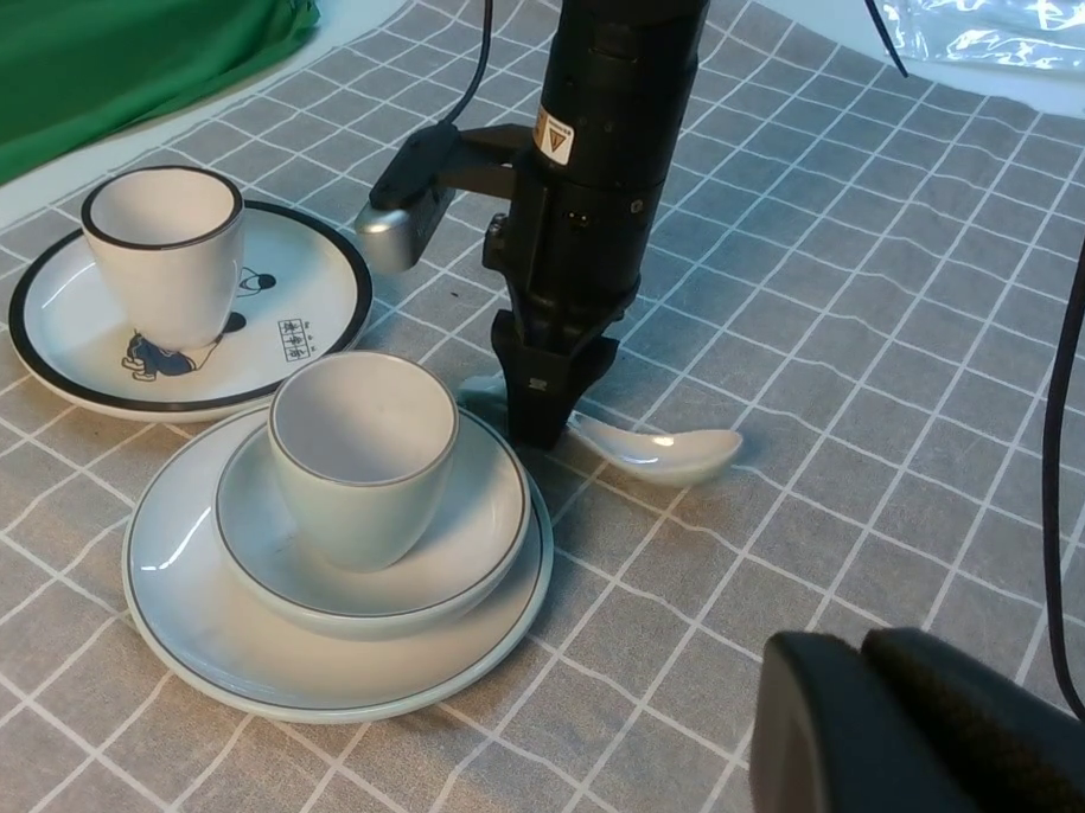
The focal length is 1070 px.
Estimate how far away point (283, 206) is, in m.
0.640
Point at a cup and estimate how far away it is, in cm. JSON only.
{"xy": [160, 215], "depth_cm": 54.6}
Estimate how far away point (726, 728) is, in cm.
41.9
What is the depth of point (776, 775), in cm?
11.0
